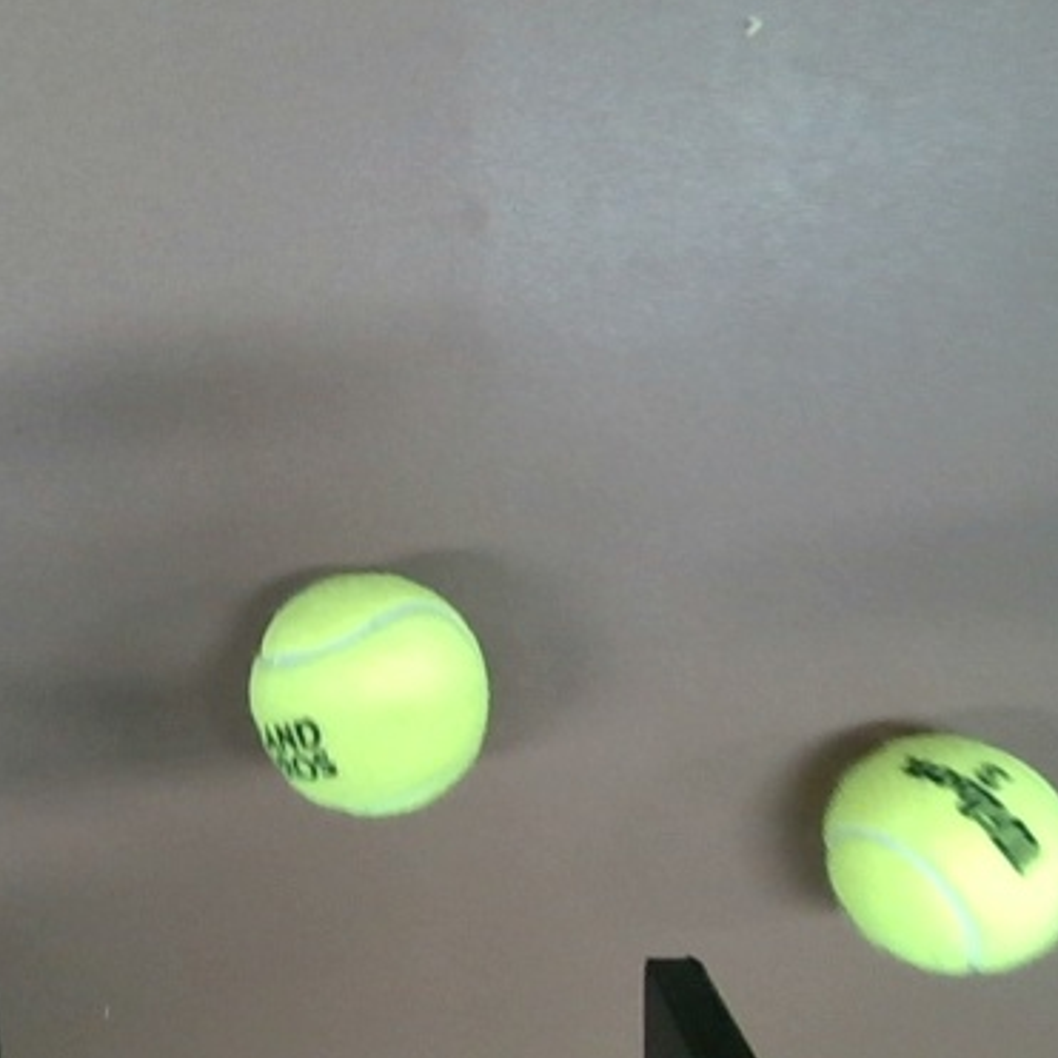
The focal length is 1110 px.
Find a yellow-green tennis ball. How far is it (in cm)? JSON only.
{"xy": [953, 854], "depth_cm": 30.0}
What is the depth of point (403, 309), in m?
0.321
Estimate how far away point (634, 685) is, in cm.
34.9
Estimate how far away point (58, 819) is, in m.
0.366
